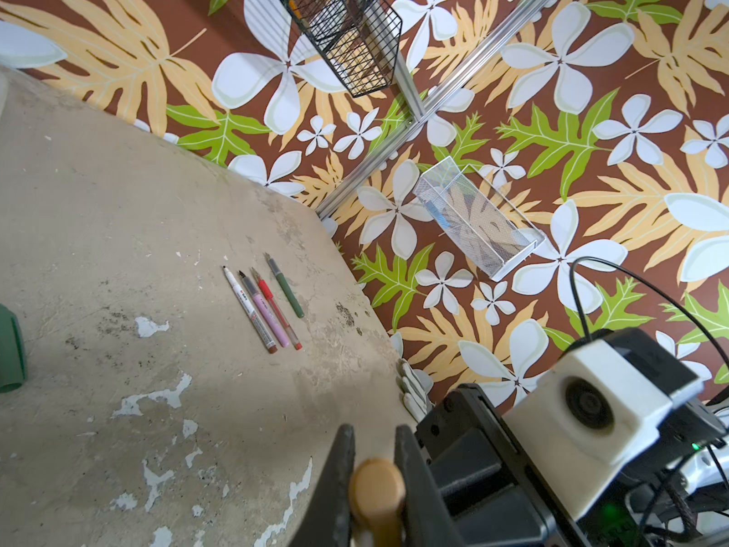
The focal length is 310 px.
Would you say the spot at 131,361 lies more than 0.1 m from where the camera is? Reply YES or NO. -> YES
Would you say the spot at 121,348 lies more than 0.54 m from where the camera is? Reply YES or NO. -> NO
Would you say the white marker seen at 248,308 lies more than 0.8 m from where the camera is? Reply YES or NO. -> NO
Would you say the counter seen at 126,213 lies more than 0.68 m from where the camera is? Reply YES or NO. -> NO
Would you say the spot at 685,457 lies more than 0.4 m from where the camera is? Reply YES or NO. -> NO
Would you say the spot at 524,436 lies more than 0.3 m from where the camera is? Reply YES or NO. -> NO
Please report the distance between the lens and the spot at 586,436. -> approximately 0.119 m
